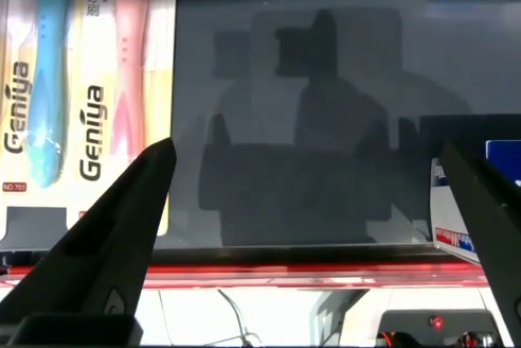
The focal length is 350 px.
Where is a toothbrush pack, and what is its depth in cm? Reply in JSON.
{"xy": [52, 97], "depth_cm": 18.6}
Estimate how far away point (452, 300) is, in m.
0.765
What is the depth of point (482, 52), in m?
0.172
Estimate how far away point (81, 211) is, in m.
0.182
